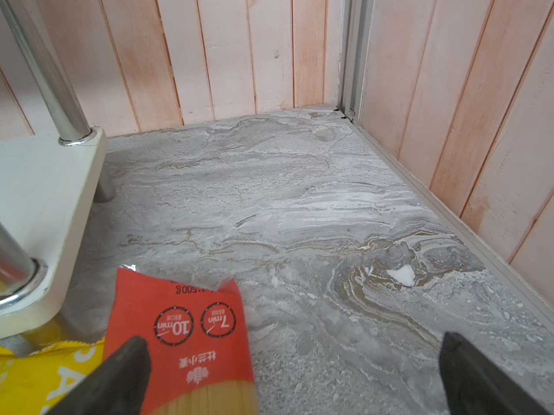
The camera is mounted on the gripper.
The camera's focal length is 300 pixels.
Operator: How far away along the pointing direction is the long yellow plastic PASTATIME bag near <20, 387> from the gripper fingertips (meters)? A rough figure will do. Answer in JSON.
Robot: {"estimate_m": 0.04}
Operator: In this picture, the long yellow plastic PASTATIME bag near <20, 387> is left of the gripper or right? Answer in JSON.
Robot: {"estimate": "left"}
